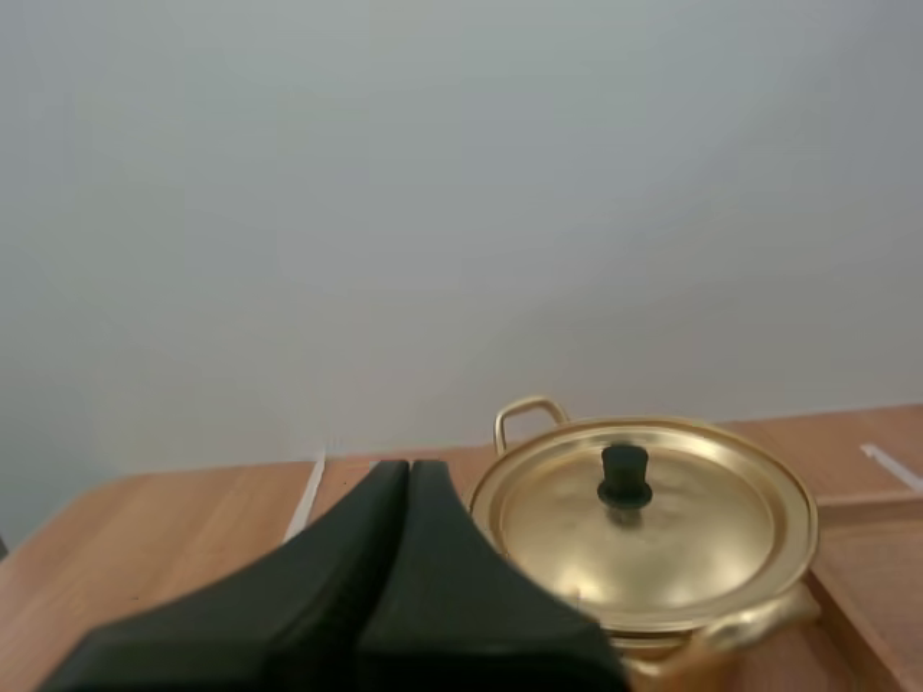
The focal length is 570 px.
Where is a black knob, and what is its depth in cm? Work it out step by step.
Location: (623, 489)
Opposite edges: (624, 444), (624, 509)
Span in pixels = 509 − 444 = 65 px
True span ≈ 3.2 cm
Depth = focal length × true span / span in pixels = 570 × 3.2 / 65 = 28.1 cm
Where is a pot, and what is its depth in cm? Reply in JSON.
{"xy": [668, 526], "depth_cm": 26.7}
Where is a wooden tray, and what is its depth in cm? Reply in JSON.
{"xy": [867, 580], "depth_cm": 30.8}
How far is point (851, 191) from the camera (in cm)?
43.3
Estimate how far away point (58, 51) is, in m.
0.400
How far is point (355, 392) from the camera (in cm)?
49.4
